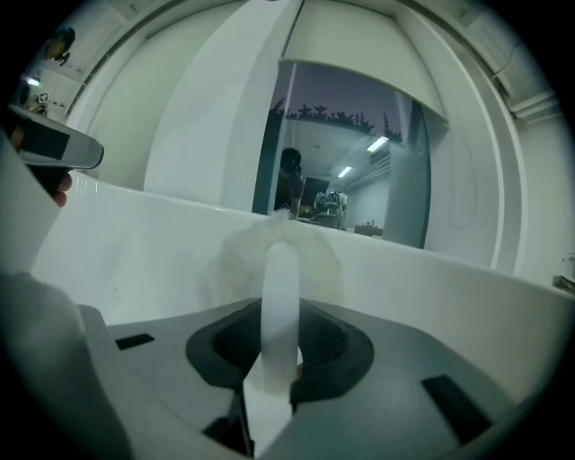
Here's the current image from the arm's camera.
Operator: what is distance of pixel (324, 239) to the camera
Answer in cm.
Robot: About 13.1 cm from the camera.
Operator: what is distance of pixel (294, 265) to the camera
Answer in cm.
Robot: About 10.8 cm from the camera.
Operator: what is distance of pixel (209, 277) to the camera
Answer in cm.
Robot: About 15.3 cm from the camera.
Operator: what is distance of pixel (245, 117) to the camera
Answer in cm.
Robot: About 21.1 cm from the camera.
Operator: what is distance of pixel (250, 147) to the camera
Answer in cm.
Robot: About 24.5 cm from the camera.
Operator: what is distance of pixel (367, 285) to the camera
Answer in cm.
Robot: About 15.5 cm from the camera.
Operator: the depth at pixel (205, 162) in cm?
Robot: Estimated at 20.2 cm.
